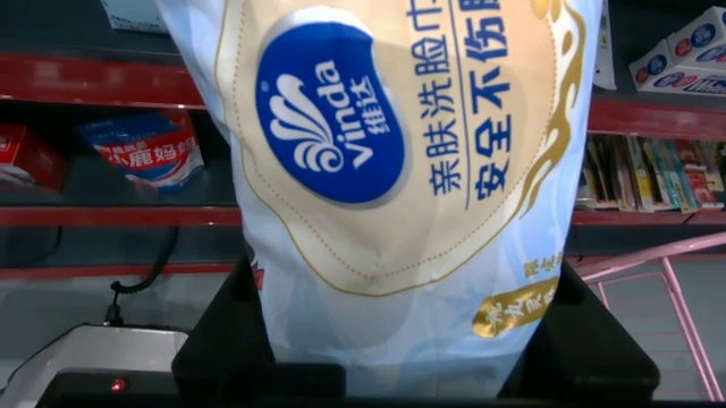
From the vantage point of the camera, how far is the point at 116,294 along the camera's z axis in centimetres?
97.1

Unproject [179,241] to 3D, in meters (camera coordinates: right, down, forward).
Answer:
(-0.512, 0.114, 1.033)

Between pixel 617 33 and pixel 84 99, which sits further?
pixel 617 33

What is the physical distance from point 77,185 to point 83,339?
1.432 feet

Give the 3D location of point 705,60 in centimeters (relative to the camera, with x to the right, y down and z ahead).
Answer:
(32.8, -13.5, 35.4)

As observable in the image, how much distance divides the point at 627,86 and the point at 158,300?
1.139m

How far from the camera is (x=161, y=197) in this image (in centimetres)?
68.0

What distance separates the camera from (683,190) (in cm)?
88.0

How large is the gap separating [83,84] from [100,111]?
0.874ft

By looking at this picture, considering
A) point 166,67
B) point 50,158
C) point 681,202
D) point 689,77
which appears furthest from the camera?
point 681,202

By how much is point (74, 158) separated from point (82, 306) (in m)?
0.549

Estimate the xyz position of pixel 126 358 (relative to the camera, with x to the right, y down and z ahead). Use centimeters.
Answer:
(-54.1, 36.1, 84.0)

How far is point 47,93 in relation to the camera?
30.7 cm

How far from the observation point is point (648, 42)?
1.327ft

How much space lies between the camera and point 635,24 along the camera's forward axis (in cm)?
40.4

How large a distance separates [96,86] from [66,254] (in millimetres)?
906

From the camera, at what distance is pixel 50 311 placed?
98.1 cm

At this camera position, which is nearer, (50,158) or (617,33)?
(617,33)

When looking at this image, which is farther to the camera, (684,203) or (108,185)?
(684,203)

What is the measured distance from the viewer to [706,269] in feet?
4.396

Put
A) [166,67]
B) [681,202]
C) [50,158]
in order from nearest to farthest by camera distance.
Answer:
1. [166,67]
2. [50,158]
3. [681,202]

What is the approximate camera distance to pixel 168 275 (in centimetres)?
104.4

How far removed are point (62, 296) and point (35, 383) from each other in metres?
0.246
